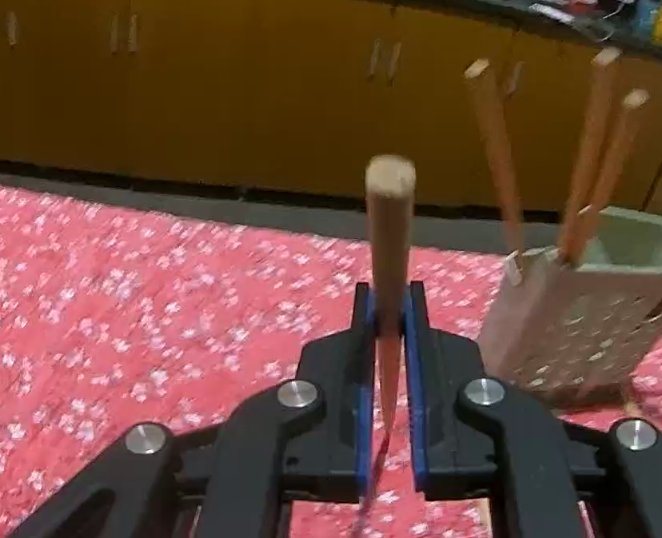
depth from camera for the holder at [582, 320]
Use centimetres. 27.5 centimetres
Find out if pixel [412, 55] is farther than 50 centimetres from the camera yes
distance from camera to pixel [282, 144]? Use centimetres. 146.3 centimetres
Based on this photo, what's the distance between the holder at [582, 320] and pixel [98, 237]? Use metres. 0.394 metres
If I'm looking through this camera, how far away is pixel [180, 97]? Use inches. 52.9 inches
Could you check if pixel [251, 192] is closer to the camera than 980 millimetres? no
